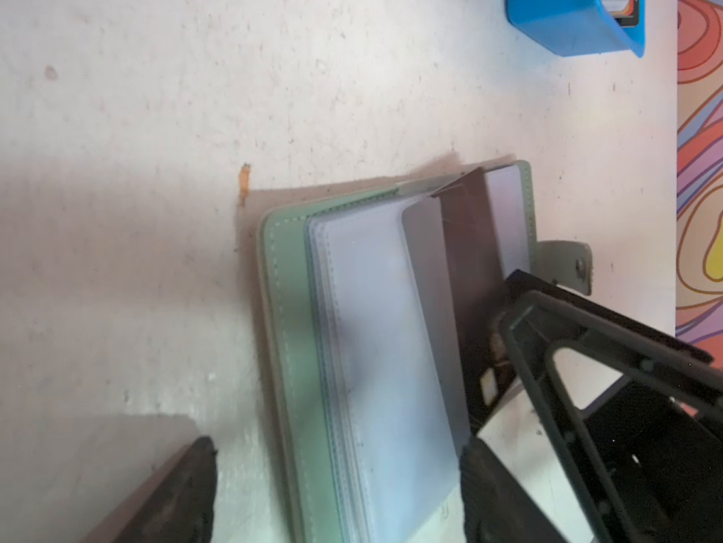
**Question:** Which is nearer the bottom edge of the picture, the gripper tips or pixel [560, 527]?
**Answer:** Pixel [560, 527] is nearer the bottom of the picture than the gripper tips.

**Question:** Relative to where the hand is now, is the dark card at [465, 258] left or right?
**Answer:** Confirmed: right.

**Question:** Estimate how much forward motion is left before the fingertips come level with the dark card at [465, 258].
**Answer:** Estimated 7 cm.

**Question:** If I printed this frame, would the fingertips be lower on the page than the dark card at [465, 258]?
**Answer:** Yes.

